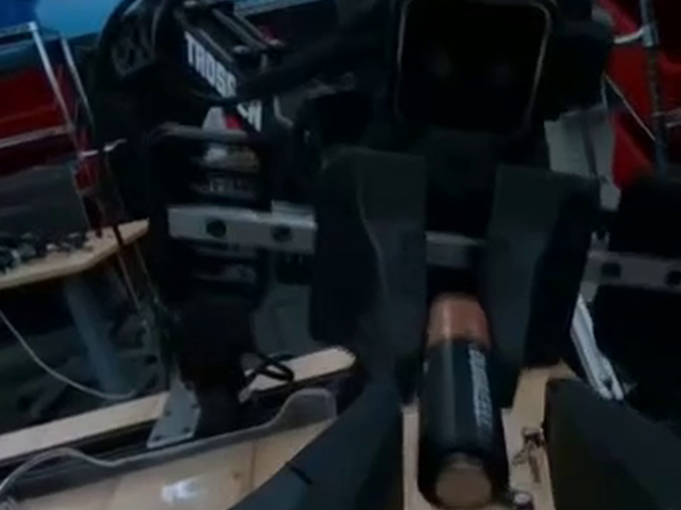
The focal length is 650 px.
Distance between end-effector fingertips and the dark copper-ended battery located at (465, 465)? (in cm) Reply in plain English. Looks like 1.8 cm.
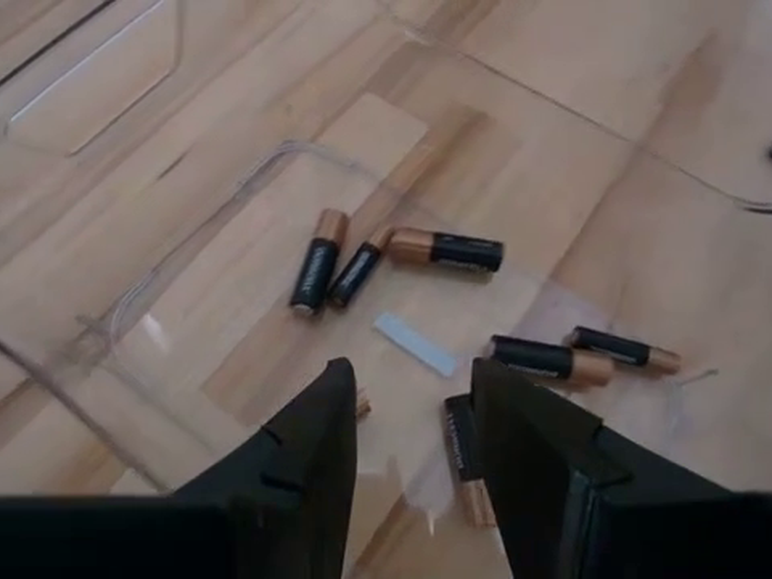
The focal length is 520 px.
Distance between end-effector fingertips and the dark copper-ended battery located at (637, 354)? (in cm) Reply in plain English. Looks like 15.3 cm.
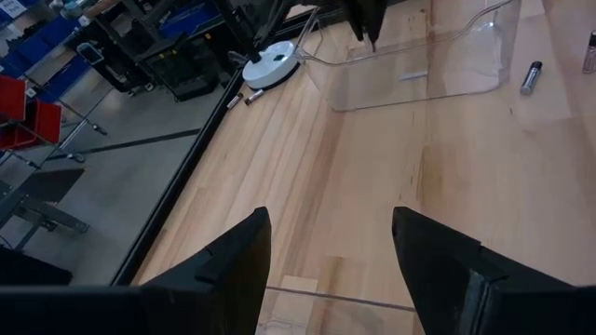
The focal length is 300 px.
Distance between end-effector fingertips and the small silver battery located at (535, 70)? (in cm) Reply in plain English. Looks like 35.4 cm.
